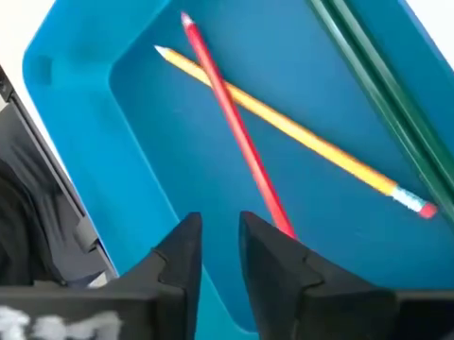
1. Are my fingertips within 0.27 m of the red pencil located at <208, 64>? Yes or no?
Yes
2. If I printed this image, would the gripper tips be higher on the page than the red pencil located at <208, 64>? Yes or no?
No
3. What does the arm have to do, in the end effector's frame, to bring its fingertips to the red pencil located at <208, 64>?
Right: 0.001 m, up: 0.051 m, forward: 0.105 m
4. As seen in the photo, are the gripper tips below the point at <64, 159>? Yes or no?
Yes
